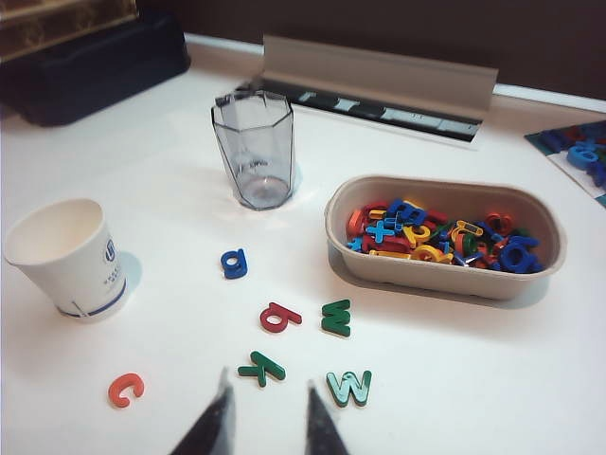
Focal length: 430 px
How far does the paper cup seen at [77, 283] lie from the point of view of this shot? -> 32.9 centimeters.
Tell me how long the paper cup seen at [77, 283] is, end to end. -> 9.8 centimeters.
